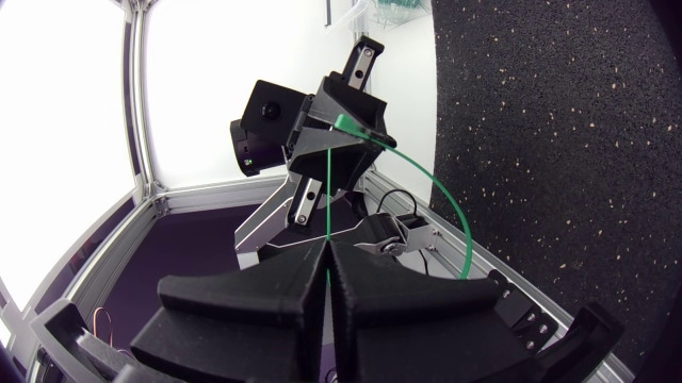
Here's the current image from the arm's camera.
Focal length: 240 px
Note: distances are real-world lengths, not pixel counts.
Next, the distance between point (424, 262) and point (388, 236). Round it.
About 0.17 metres, straight-line.

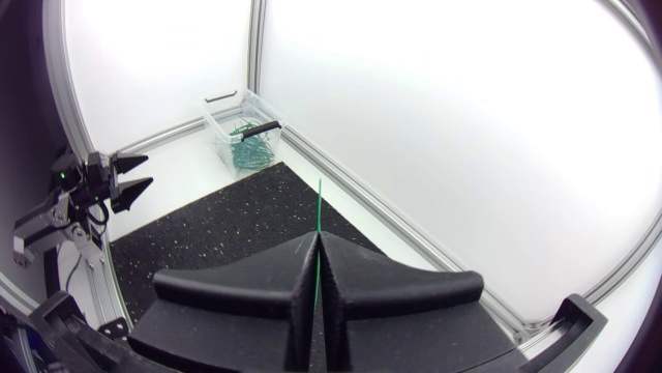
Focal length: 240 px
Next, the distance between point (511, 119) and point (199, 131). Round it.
About 0.98 metres, straight-line.

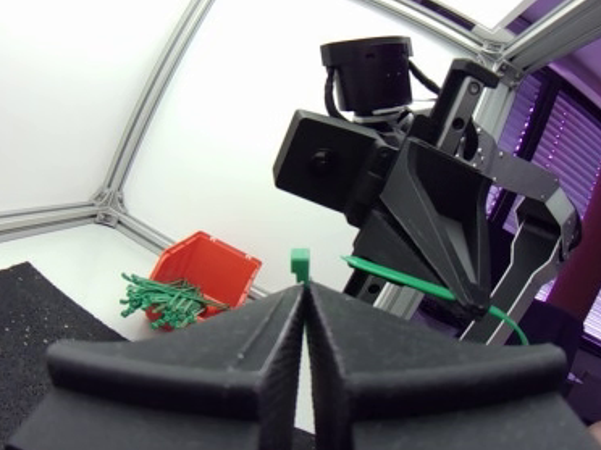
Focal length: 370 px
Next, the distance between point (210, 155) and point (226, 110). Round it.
About 0.11 metres, straight-line.

